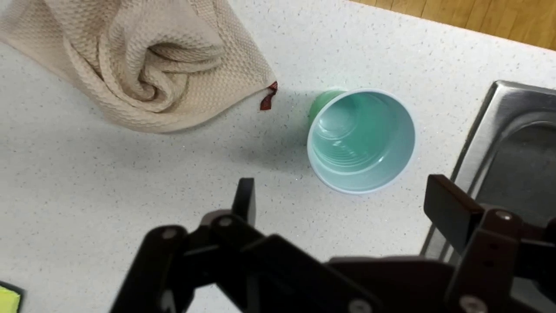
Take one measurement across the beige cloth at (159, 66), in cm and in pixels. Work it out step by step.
True size ≈ 23.8 cm
Opposite edges: (45, 66), (269, 66)
Apparent size = 269 − 45 = 224 px
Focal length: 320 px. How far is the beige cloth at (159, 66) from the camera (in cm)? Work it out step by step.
Distance from the camera = focal length × true size / apparent size = 320 × 23.8 / 224 = 34.0 cm
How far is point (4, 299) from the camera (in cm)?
42.3
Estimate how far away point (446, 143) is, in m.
0.397
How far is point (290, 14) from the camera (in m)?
0.344
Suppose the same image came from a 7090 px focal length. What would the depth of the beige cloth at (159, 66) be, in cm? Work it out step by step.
Distance from the camera = focal length × true size / apparent size = 7090 × 23.8 / 224 = 753.3 cm
